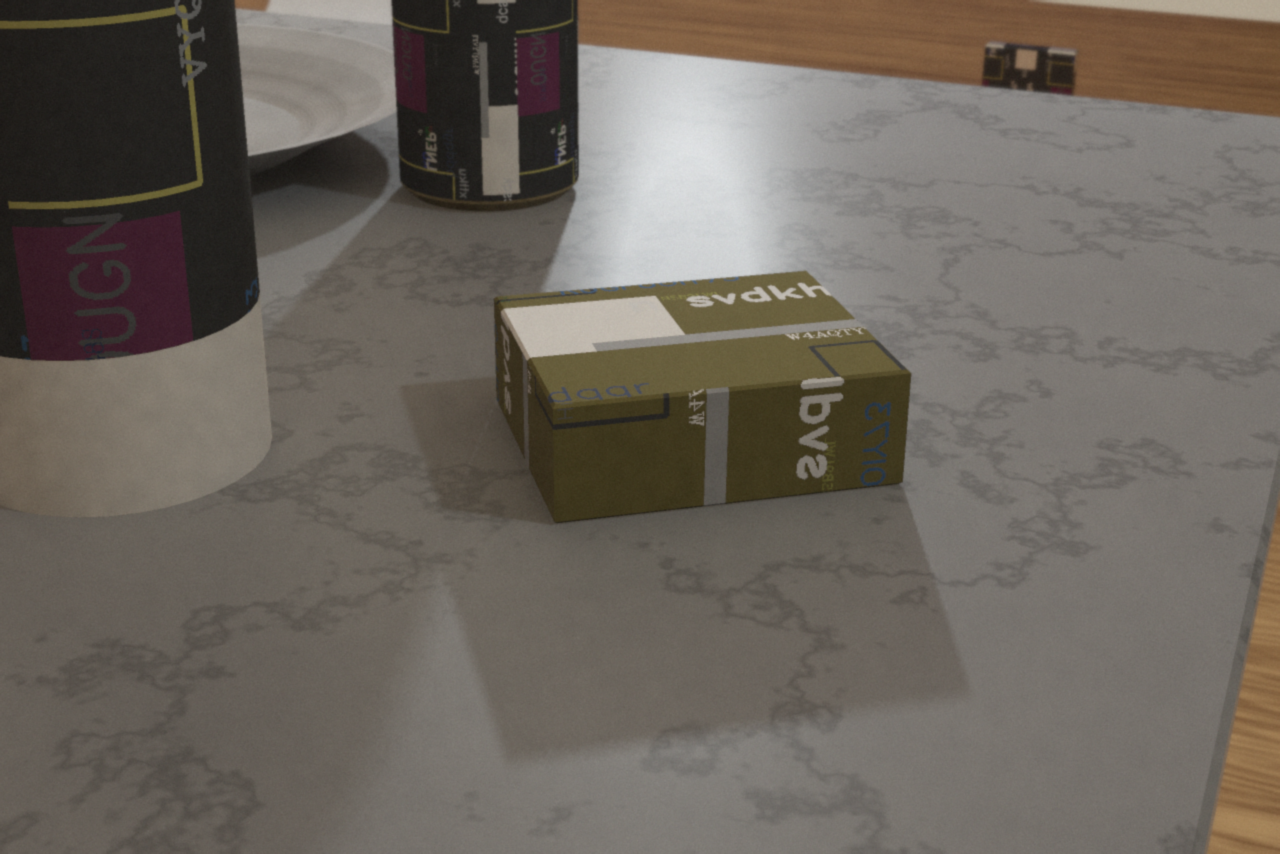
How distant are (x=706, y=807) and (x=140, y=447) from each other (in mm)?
173

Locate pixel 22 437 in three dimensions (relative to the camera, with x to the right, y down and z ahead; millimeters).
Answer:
(-143, 2, 414)

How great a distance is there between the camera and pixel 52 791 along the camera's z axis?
0.324 meters

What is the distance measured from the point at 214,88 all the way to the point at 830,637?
0.184m

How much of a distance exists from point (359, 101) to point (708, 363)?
0.340 m

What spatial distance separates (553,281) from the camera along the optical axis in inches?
22.45

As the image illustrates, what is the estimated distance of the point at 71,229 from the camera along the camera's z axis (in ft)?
1.285

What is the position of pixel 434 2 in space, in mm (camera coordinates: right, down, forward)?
(-70, -144, 603)

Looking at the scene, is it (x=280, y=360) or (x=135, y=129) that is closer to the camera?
(x=135, y=129)

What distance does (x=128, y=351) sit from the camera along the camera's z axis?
40.7 centimetres

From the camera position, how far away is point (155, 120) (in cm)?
39.1

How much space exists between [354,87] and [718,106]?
0.510 ft

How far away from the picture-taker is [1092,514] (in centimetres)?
42.7

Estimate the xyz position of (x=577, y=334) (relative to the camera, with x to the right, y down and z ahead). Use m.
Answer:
(-0.016, -0.023, 0.446)

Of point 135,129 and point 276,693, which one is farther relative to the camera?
point 135,129

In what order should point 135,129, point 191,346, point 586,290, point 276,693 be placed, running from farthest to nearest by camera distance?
1. point 586,290
2. point 191,346
3. point 135,129
4. point 276,693

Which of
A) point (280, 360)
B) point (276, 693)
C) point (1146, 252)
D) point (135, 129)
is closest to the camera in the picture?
point (276, 693)

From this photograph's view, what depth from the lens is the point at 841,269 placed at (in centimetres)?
58.3

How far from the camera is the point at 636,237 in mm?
611

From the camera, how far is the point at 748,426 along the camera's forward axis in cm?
42.2

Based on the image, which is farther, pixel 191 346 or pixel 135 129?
pixel 191 346

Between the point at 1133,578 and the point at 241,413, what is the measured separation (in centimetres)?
21.4

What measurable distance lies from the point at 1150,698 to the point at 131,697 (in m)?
0.202
